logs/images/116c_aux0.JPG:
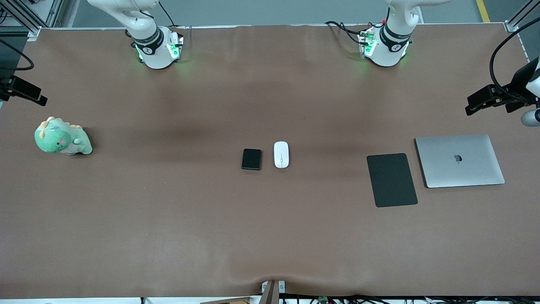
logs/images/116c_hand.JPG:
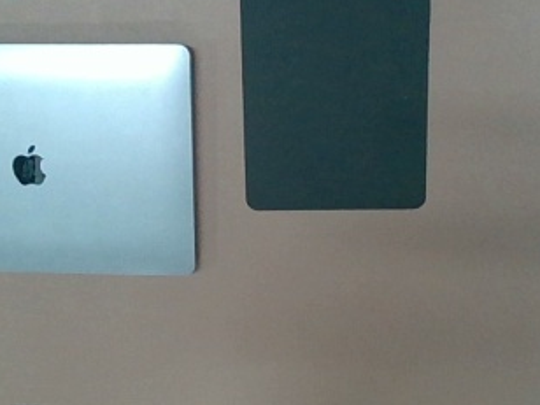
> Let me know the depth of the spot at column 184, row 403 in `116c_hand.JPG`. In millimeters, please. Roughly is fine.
679mm
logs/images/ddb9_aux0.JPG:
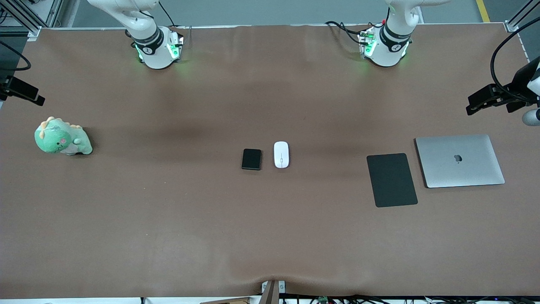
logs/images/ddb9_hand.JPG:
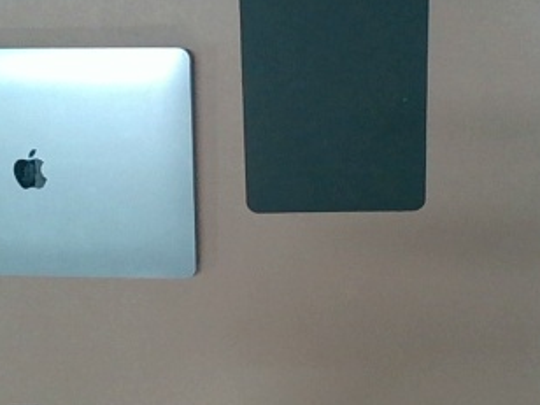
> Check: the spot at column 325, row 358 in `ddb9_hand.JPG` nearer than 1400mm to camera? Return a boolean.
true
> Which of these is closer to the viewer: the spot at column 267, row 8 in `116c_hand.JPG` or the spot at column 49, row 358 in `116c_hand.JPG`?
the spot at column 267, row 8 in `116c_hand.JPG`
